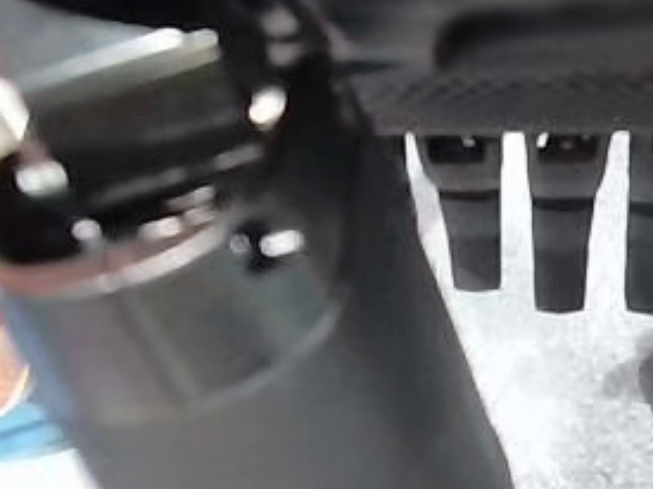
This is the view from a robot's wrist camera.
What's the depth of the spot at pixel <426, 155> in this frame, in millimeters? Depth: 125 millimeters.
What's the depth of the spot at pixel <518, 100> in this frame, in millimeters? Depth: 69 millimeters.
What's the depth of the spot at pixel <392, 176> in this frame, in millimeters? Depth: 62 millimeters.
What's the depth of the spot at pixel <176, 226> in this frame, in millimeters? Depth: 51 millimeters.
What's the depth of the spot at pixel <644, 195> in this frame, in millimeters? Depth: 136 millimeters.
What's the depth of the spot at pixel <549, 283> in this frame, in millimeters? Depth: 172 millimeters.
